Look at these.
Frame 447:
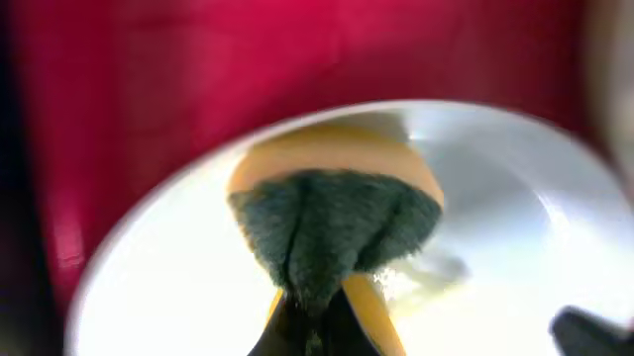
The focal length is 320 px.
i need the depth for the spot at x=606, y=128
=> The spot at x=606, y=128 sits about 10.6 cm away.
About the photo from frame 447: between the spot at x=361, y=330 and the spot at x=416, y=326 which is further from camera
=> The spot at x=416, y=326 is farther.
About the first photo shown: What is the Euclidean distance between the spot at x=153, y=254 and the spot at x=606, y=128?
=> It comes to 15.8 cm.
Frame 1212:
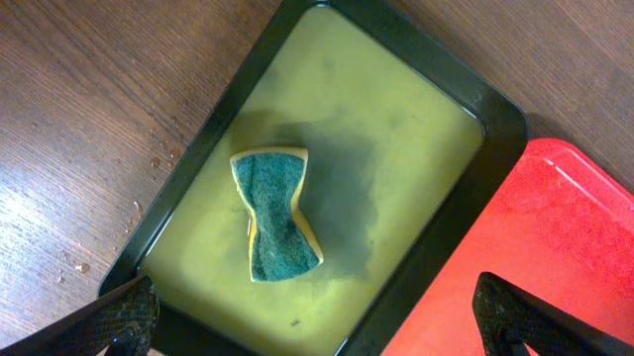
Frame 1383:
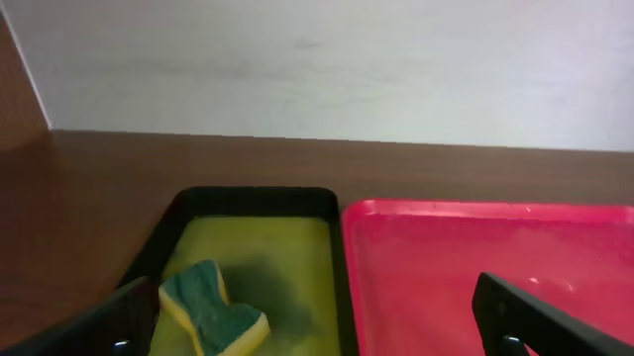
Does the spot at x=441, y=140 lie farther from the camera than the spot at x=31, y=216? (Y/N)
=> Y
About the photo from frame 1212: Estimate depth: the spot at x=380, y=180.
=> It's 25.3 cm away.
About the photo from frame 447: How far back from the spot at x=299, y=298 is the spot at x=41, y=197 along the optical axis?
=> That's about 2.1 cm.
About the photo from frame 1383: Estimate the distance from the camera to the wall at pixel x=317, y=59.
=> Roughly 56.1 cm from the viewpoint.
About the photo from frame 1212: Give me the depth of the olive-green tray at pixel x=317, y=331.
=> Depth: 26.3 cm.
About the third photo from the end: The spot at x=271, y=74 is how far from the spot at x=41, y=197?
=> I get 8.0 cm.
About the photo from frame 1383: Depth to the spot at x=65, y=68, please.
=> It's 58.7 cm away.
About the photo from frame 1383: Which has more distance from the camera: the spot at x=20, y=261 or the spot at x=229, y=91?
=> Probably the spot at x=229, y=91.
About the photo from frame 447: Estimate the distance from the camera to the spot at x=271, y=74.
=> Approximately 8.9 cm.
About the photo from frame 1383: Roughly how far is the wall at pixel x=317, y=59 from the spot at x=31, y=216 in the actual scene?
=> 47.0 cm
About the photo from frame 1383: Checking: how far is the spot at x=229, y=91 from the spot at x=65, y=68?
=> About 30.4 cm, straight-line.
